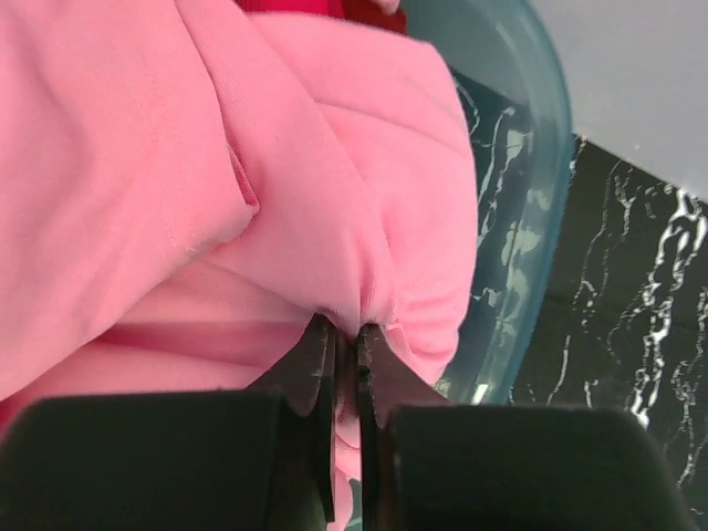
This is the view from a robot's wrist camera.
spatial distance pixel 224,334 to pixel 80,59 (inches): 3.6
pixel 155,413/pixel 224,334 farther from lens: pixel 224,334
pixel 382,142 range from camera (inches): 5.4
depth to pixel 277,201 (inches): 5.1
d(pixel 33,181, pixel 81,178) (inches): 0.5
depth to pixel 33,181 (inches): 4.8
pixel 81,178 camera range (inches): 4.9
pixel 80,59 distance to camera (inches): 4.9
